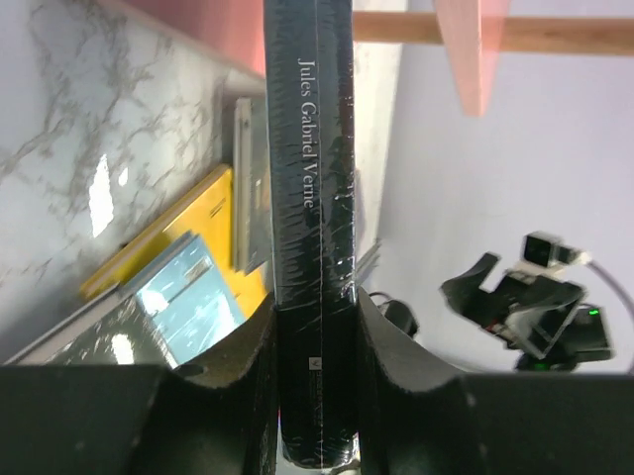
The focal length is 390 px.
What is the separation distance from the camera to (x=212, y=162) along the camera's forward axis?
320mm

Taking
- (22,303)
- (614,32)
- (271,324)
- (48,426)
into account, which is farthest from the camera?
(614,32)

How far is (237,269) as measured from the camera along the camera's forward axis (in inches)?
13.71

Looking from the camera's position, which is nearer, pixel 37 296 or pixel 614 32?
pixel 37 296

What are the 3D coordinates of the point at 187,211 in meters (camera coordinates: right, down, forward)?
(-0.099, -0.020, 0.284)

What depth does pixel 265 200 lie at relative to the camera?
35.2cm

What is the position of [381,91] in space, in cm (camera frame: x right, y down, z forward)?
(11.1, -27.7, 72.6)

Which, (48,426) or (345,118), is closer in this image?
(48,426)

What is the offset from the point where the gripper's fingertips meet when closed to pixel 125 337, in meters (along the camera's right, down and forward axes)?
(-0.109, 0.037, 0.067)

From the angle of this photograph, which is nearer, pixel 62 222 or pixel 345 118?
pixel 345 118

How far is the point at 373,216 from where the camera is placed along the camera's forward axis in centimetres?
86.6

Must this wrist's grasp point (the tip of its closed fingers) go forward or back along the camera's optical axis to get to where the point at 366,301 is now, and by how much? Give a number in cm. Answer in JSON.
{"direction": "back", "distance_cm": 2.8}

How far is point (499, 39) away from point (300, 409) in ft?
1.185

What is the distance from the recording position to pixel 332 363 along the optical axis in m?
0.117

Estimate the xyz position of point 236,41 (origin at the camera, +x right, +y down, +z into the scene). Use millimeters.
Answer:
(-61, -140, 272)

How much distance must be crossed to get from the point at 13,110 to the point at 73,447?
0.209 meters

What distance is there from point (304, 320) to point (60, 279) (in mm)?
177

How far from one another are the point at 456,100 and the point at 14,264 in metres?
0.798

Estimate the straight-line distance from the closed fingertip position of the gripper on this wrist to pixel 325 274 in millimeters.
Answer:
37

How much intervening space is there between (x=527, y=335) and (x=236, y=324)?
333 mm

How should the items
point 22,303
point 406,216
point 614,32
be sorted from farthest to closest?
point 406,216 > point 614,32 > point 22,303

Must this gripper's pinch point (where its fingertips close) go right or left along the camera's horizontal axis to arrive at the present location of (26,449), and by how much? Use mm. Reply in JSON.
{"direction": "left", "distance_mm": 21}

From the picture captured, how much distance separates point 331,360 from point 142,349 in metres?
0.163

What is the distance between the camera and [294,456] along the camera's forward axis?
11.9cm

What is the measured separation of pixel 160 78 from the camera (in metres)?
0.253

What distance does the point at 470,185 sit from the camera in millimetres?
843

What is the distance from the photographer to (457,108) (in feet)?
2.623
